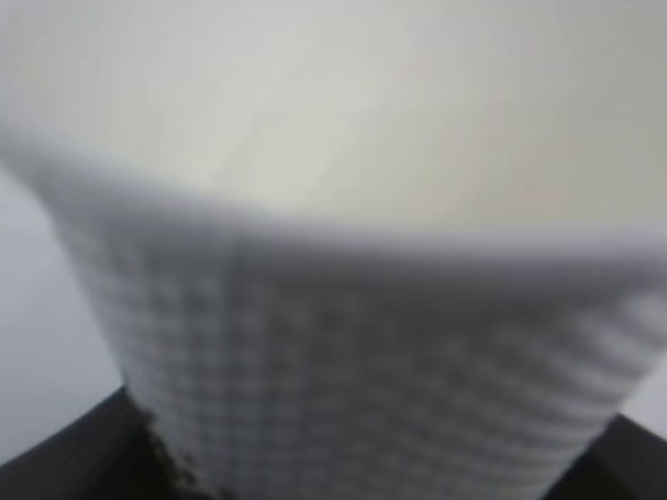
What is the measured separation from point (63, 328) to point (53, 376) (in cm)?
1.7

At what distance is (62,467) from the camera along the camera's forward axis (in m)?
0.072

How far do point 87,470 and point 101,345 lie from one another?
0.097 m

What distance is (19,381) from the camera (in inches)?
5.93

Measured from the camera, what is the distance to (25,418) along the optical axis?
5.63 inches

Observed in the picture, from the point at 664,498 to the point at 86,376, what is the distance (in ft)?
0.459

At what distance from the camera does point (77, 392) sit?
150 mm

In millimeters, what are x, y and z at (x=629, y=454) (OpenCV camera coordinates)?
(40, 28, 74)

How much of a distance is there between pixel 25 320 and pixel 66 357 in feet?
0.068

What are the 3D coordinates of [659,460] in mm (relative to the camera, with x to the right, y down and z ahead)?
(44, 28, 73)

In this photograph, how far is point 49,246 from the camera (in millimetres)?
191

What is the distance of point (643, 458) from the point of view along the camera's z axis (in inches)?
2.90

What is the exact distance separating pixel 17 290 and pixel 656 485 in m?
0.177

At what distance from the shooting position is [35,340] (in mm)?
162

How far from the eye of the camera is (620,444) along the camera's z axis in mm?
76

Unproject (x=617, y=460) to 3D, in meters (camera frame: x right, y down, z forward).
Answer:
(0.038, 0.028, 0.073)

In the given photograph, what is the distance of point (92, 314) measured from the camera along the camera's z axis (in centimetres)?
17.0
